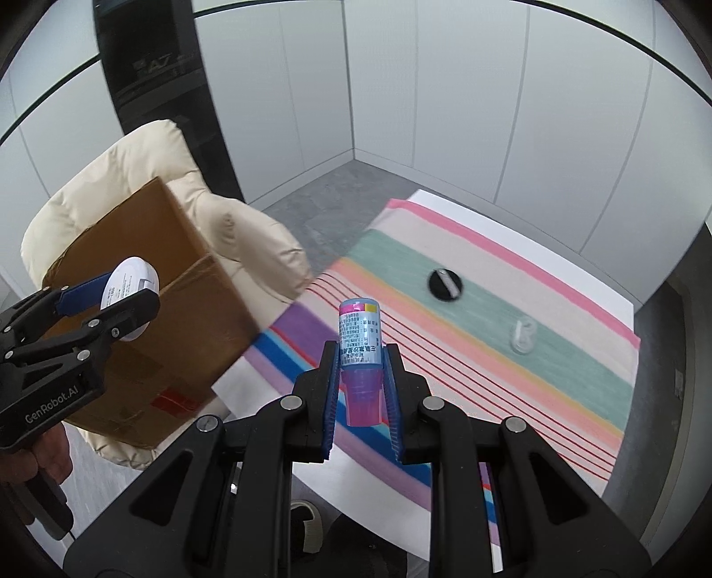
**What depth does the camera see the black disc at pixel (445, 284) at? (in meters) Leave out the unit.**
0.386

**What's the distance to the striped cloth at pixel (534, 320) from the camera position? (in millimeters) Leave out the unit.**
352

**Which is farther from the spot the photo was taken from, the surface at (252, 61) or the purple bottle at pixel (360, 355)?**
surface at (252, 61)

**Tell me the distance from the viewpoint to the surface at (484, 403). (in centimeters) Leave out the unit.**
28.8

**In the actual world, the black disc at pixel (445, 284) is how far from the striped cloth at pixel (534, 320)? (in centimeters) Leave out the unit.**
15.5

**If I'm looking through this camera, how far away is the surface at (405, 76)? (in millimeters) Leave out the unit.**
988

